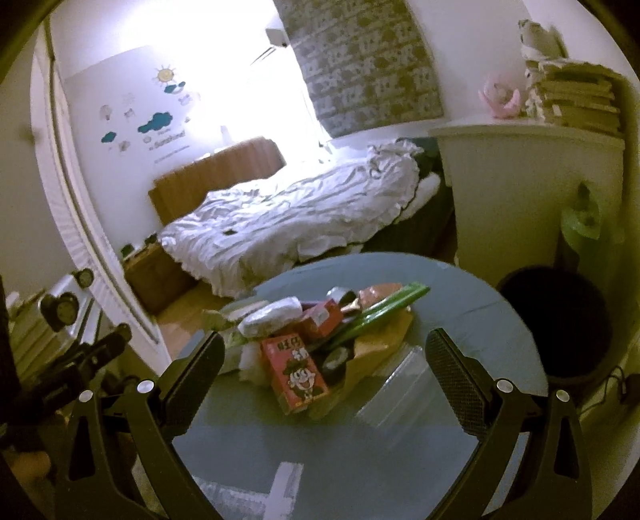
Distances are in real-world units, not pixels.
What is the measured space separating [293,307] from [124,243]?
2.428 metres

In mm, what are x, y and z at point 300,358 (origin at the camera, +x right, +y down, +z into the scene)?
(-24, 102, 265)

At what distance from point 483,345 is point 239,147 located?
2.865 metres

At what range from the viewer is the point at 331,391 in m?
0.260

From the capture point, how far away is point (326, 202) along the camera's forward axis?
1362 mm

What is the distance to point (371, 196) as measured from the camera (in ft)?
3.342

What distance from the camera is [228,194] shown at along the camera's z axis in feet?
7.321

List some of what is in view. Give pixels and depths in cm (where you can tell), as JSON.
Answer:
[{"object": "table", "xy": [360, 440], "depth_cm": 20.6}, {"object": "dark round bin", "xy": [560, 320]}, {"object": "red drink carton", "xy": [298, 374], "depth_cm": 24.7}]

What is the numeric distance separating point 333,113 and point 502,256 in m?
1.999

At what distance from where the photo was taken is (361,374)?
0.261m

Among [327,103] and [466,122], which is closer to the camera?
[466,122]

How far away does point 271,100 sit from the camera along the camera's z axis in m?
2.336

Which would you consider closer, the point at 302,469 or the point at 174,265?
the point at 302,469

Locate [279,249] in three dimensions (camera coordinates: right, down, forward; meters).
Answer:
(-0.125, -0.053, 0.722)

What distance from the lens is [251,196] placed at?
2224mm

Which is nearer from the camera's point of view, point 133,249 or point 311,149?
point 133,249

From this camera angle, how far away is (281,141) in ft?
8.863

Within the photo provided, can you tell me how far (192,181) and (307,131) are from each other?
1.304 meters
